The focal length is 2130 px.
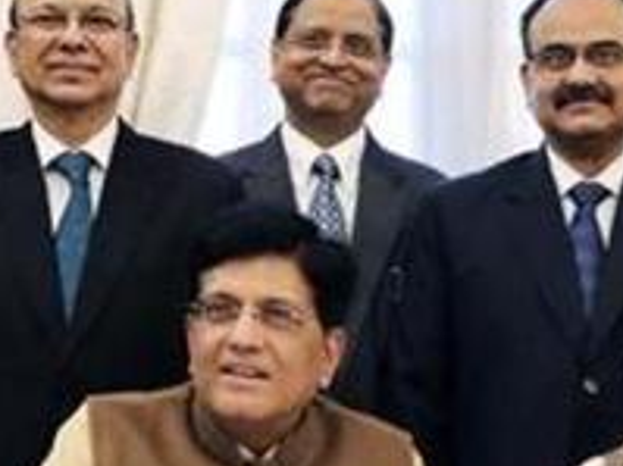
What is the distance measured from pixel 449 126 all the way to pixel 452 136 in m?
0.02

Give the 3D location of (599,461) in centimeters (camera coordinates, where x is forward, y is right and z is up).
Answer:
(296, 39, -31)

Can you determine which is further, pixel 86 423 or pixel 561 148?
pixel 561 148

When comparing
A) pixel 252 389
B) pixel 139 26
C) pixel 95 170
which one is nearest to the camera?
pixel 252 389

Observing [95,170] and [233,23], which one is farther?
[233,23]

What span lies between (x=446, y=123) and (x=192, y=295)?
1.54m

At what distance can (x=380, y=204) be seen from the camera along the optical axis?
3810 mm

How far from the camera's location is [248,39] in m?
4.51

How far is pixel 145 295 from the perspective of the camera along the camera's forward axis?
334 centimetres

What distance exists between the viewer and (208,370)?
2895 millimetres

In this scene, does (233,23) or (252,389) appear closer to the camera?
(252,389)

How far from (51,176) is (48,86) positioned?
0.15 metres

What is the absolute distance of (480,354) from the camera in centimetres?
347

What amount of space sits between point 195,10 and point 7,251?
1.10m

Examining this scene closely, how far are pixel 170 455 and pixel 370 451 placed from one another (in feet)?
0.92

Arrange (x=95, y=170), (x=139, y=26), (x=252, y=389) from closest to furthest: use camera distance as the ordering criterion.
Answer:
(x=252, y=389) < (x=95, y=170) < (x=139, y=26)

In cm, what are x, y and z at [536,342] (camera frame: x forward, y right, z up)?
(343, 35, -17)

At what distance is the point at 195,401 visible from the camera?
296 cm

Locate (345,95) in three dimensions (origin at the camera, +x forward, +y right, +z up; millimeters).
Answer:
(3761, 60, 242)

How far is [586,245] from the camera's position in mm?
3520

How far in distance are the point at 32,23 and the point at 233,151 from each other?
730 mm

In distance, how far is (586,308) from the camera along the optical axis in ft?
11.3

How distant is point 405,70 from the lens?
4.55 metres
